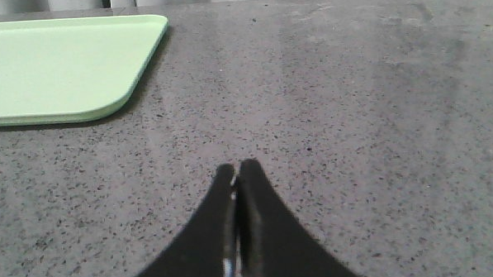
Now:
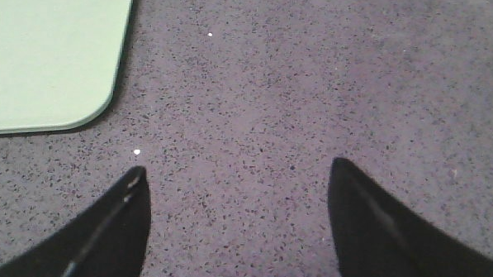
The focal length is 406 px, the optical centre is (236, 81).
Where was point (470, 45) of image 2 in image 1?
[489, 65]
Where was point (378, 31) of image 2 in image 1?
[393, 58]
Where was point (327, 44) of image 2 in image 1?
[343, 67]
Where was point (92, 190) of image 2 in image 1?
[96, 166]
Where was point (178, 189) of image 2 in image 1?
[186, 165]
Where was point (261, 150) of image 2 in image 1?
[275, 136]
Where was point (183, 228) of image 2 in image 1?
[188, 194]
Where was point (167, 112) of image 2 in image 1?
[181, 112]
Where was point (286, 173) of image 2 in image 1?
[302, 152]
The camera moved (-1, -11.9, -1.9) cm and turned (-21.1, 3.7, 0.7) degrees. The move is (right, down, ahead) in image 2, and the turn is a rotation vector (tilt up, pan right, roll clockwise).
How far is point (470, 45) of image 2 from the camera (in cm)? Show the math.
Same point in image 1: (489, 65)
Lens distortion: small
Without the rotation = (489, 65) rotated by (21.1, -3.7, -0.7) degrees = (473, -94)
Disparity in y = -94 - 45 = -139 px
Pixels from centre = -94 - 81 = -175 px
Depth = (focal length × move down - pixels from centre × move ahead) / disparity = (406 × (-11.9) - (-175) × (-1.9)) / (-139) = (-4831.4 - 332.5) / (-139) = -5163.9 / (-139) = 37.2 cm
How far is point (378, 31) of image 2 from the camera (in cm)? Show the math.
Same point in image 1: (393, 58)
Lens distortion: small
Without the rotation = (393, 58) rotated by (21.1, -3.7, -0.7) degrees = (375, -102)
Disparity in y = -102 - 31 = -133 px
Pixels from centre = -102 - 81 = -183 px
Depth = (focal length × move down - pixels from centre × move ahead) / disparity = (406 × (-11.9) - (-183) × (-1.9)) / (-133) = (-4831.4 - 347.7) / (-133) = -5179.1 / (-133) = 38.9 cm
